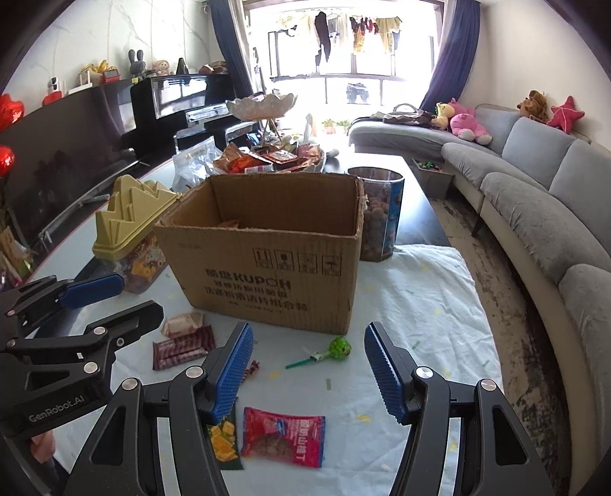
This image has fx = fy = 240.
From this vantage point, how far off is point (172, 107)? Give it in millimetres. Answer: 1373
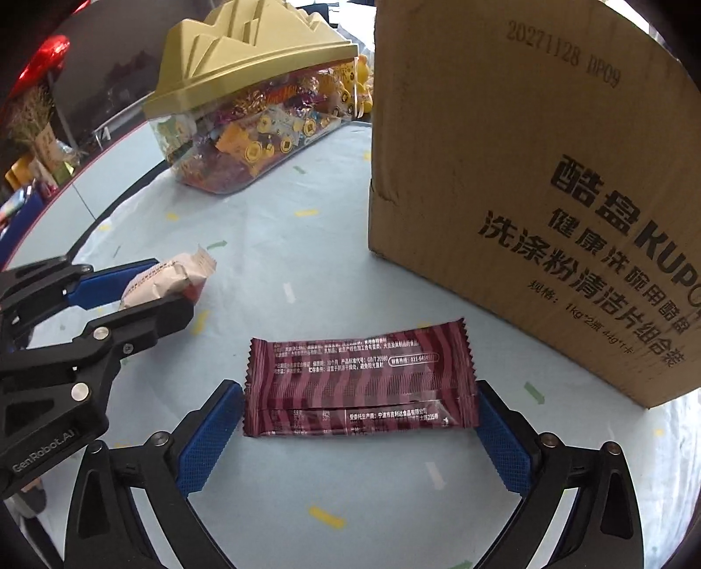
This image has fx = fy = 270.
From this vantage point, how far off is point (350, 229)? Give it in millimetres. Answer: 164
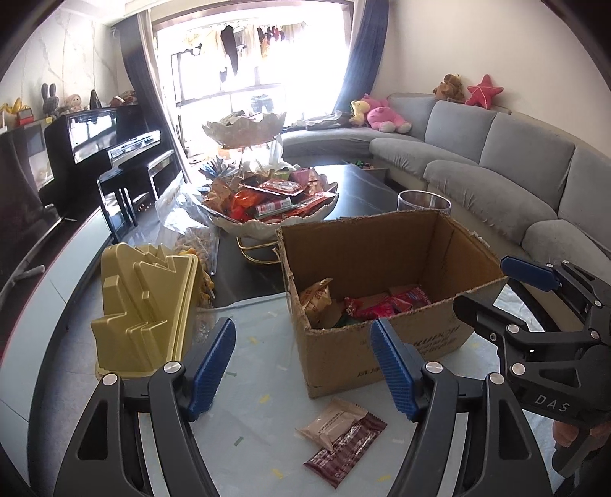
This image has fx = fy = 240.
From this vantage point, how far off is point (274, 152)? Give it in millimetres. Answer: 678
